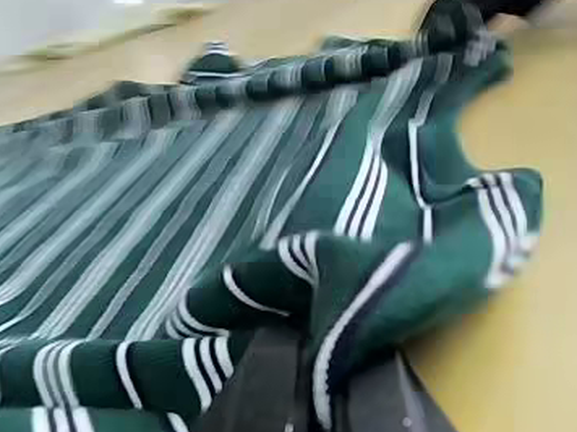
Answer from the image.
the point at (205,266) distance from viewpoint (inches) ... 6.2
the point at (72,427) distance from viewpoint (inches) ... 3.8
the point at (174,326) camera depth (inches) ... 4.9
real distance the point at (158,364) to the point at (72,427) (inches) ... 0.8
